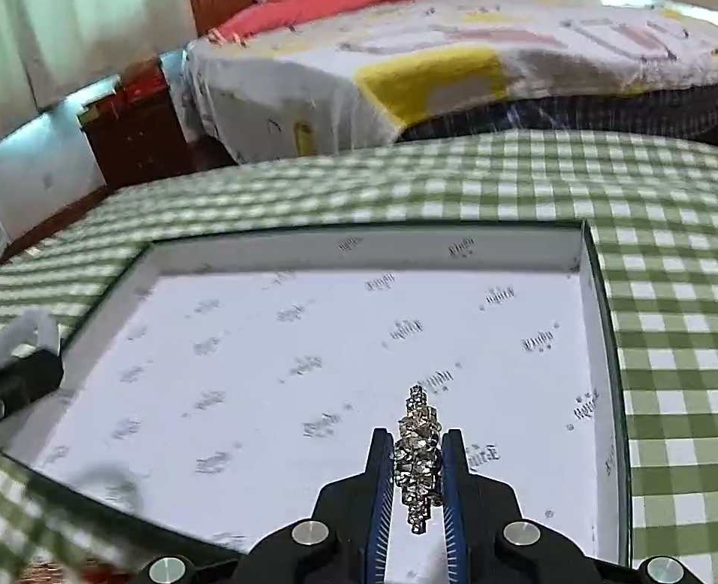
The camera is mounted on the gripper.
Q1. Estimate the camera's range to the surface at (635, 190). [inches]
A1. about 12.4 in

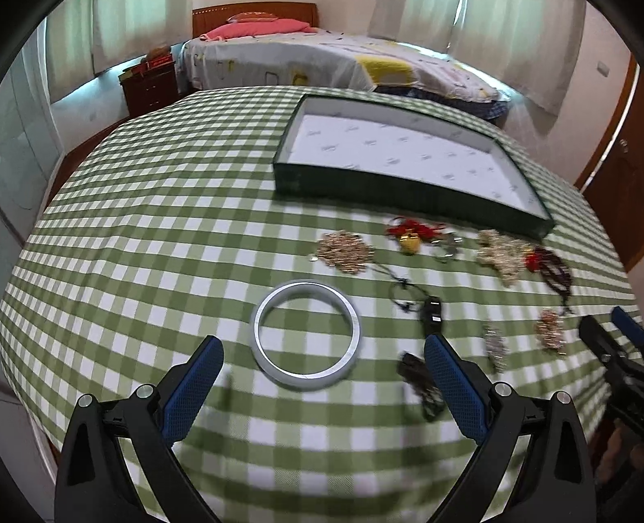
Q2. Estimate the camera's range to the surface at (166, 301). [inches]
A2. about 5.9 in

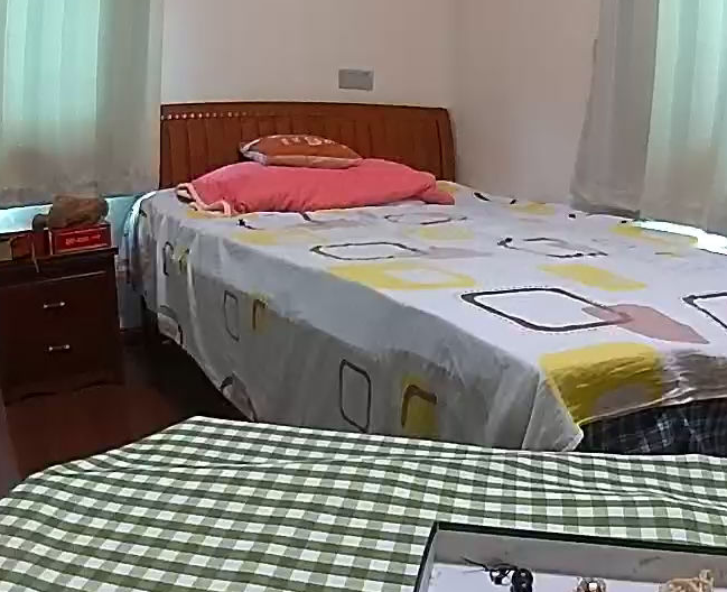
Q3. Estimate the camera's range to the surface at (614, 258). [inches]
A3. about 61.7 in

